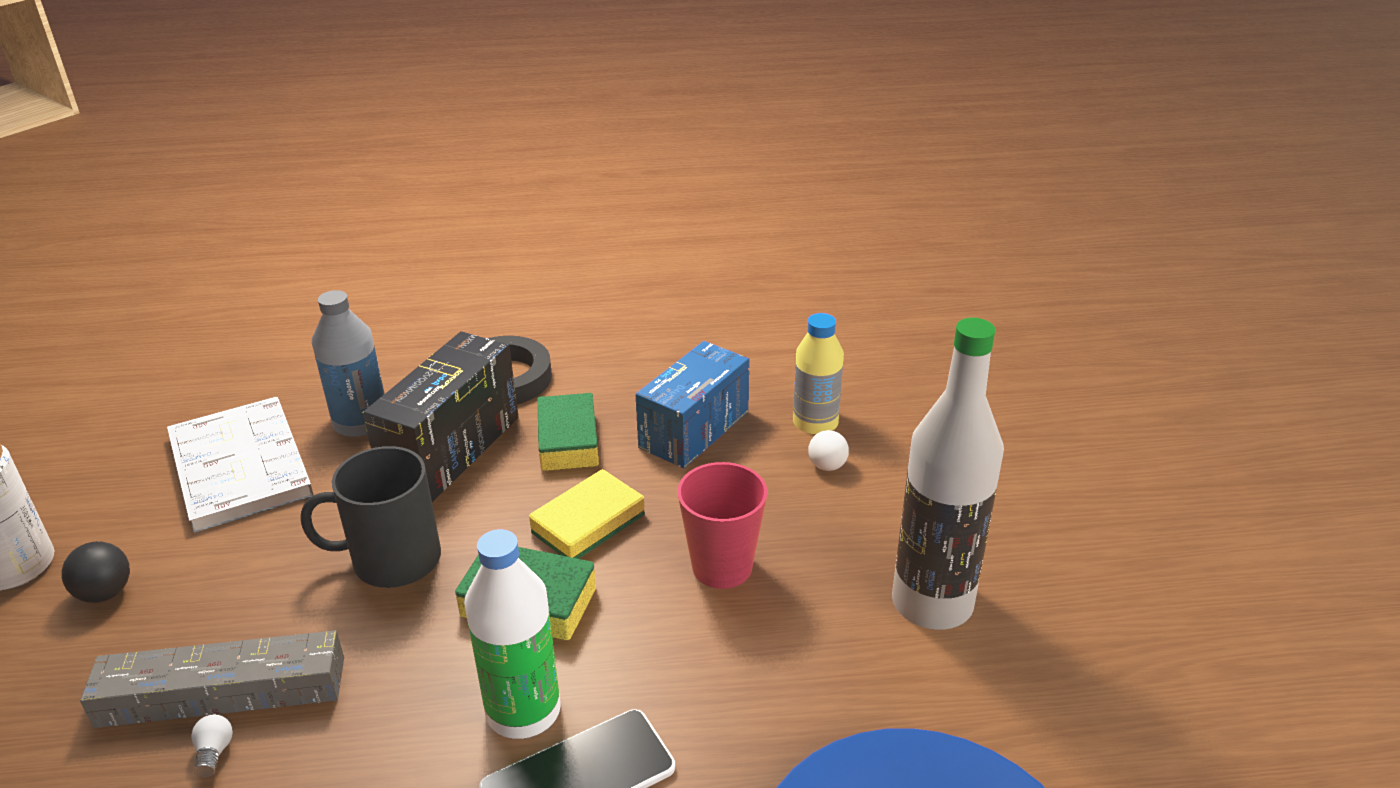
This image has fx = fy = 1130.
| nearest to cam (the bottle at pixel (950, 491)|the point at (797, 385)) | The bottle at pixel (950, 491) |
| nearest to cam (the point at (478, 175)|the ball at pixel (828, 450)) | The ball at pixel (828, 450) |
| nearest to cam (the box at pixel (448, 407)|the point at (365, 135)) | The box at pixel (448, 407) |
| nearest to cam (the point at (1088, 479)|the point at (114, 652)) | The point at (114, 652) |
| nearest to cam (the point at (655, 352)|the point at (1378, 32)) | The point at (655, 352) |
